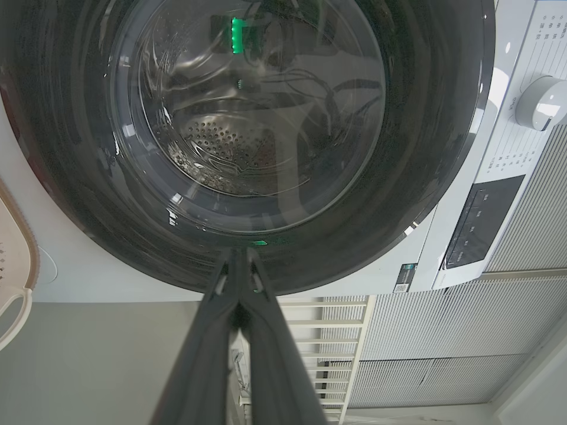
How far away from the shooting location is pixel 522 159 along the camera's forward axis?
0.37m

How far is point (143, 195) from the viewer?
346mm

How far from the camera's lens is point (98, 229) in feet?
1.10

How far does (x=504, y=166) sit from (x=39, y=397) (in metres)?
0.88

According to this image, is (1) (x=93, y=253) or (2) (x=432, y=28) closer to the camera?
(2) (x=432, y=28)

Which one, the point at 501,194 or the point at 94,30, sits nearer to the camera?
the point at 94,30

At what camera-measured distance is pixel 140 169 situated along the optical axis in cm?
34.3

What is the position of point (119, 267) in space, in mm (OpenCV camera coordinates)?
(-260, 89, 432)

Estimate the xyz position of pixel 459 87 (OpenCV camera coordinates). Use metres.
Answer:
(0.156, -0.111, 0.270)

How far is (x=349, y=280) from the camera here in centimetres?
46.8

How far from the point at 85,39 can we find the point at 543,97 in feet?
1.50

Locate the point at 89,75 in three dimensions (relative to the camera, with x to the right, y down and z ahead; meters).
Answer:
(-0.189, -0.135, 0.255)

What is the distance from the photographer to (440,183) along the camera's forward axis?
12.75 inches

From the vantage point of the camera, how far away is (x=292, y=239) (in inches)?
15.40

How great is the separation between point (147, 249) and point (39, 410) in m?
0.50

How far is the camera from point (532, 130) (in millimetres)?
351

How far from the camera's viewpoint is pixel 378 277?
0.47m

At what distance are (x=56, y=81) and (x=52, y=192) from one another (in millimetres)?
132

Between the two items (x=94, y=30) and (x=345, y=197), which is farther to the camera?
(x=345, y=197)

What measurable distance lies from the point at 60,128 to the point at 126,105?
0.236ft

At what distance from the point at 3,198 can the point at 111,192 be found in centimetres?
17.4
